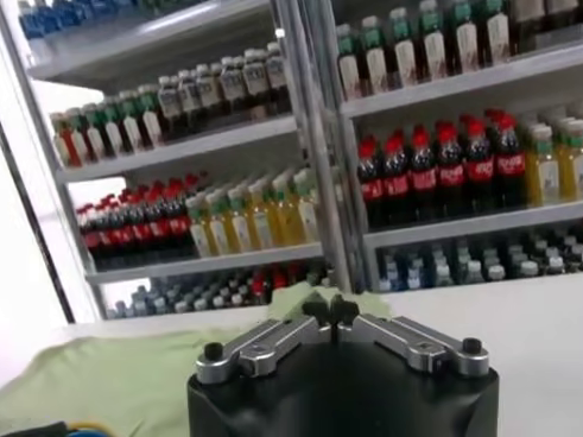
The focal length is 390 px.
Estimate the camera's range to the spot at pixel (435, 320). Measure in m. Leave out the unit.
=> 0.455
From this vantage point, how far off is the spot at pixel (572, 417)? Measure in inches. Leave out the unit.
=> 11.0
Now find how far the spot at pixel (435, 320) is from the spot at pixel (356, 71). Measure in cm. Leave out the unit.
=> 75.5
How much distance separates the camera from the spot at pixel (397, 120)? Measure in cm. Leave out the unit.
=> 129.9
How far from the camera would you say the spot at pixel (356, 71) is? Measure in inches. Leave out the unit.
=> 40.1
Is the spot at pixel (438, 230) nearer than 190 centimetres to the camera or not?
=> Yes
